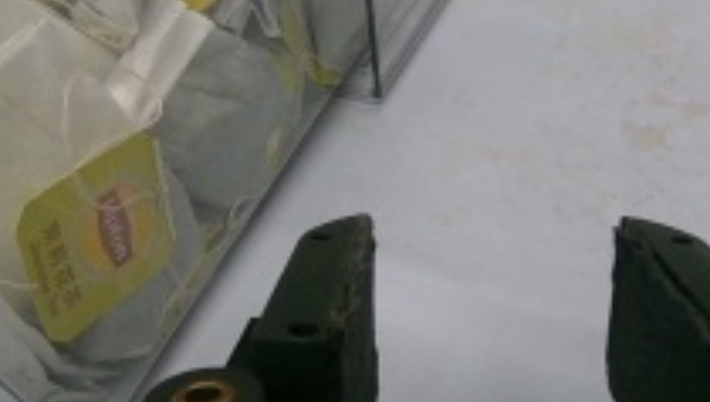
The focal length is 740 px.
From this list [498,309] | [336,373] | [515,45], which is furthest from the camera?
[515,45]

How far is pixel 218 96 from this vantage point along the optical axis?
154 mm

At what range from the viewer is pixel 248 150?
0.167m

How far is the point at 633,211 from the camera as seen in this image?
0.555ft

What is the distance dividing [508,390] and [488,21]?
0.129m

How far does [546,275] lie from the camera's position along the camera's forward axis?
0.159 metres

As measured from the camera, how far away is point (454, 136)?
19.4 cm

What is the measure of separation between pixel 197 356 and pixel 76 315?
33mm

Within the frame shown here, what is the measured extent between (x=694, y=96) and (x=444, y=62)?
71 millimetres

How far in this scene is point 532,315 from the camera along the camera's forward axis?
0.498 ft

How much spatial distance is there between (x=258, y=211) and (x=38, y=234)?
70mm

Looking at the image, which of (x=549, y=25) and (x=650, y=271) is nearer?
(x=650, y=271)

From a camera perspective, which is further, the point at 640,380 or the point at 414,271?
the point at 414,271

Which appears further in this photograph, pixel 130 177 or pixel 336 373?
pixel 130 177

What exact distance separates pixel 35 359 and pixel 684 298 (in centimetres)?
9.8

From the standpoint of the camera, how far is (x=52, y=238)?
0.394ft

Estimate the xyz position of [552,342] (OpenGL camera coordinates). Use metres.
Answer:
(0.041, -0.029, -0.147)

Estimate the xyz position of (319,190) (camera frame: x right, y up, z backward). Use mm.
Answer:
(-8, 2, -186)

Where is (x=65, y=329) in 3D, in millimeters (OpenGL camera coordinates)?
(-47, -22, -126)

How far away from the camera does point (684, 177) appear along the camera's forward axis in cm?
17.4

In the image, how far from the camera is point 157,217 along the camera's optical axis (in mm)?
139

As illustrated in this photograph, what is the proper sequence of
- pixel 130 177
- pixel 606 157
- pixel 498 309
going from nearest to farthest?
pixel 130 177, pixel 498 309, pixel 606 157

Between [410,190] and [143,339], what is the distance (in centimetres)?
7.2
